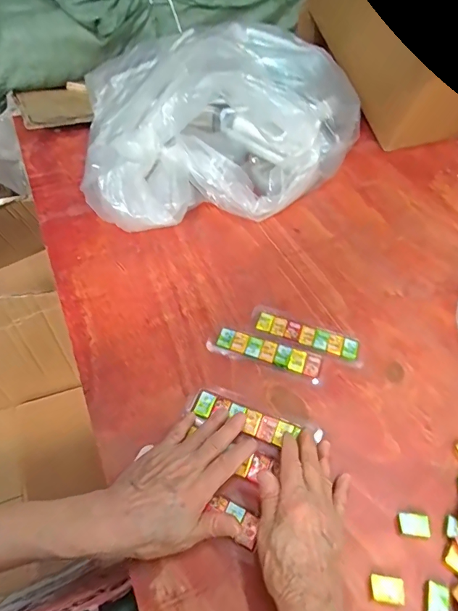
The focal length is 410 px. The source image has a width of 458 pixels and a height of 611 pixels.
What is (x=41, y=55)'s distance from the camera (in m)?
0.763

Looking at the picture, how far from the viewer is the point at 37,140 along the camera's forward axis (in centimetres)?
72.2

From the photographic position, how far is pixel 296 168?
23.54 inches

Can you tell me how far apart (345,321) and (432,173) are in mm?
378

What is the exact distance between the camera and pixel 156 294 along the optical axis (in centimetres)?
52.0

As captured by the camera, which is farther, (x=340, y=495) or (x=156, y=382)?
(x=156, y=382)

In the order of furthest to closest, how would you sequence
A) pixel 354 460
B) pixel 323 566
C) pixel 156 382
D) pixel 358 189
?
pixel 358 189
pixel 156 382
pixel 354 460
pixel 323 566

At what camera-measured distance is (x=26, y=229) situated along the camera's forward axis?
3.419 ft

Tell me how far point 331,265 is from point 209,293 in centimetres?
17.6

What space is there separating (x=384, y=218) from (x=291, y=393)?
0.341 m

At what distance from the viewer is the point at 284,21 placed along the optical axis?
0.915m

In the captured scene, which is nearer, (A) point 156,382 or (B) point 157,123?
(A) point 156,382

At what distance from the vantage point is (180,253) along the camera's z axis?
1.852 ft

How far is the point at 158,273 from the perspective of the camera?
1.768 ft

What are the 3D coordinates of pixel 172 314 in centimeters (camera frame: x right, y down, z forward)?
(-6.9, 1.1, 49.8)

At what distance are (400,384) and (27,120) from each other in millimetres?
706

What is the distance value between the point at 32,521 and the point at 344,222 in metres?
0.533

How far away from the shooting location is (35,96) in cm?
80.1

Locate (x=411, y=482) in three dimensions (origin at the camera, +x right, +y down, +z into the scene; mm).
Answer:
(175, 170, 391)

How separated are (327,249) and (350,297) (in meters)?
0.090

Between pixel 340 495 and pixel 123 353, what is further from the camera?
pixel 123 353

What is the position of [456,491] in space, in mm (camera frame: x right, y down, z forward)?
(215, 176, 386)

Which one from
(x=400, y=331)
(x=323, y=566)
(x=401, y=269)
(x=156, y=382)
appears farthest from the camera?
(x=401, y=269)
